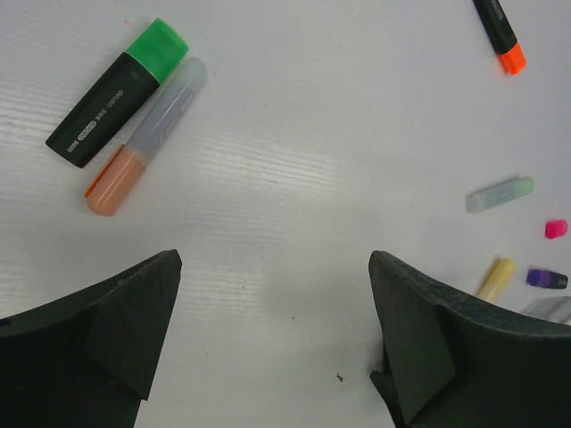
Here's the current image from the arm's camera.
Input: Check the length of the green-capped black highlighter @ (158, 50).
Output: Judging from the image, the green-capped black highlighter @ (158, 50) is about 10.3 centimeters long.
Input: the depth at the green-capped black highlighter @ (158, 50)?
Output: From where the picture was taken, the green-capped black highlighter @ (158, 50) is about 21.7 centimeters away.
